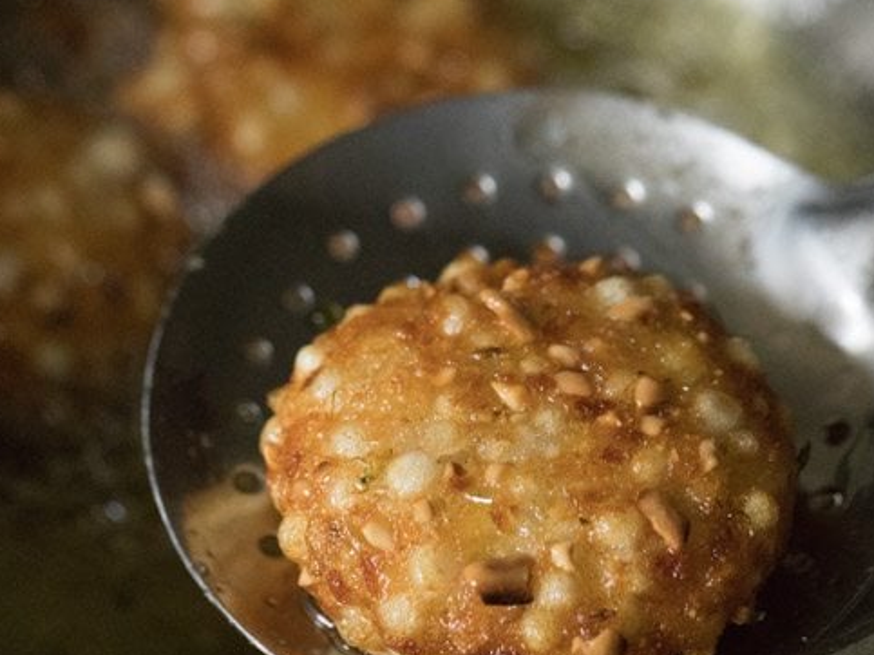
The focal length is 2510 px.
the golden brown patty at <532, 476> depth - 32.3cm
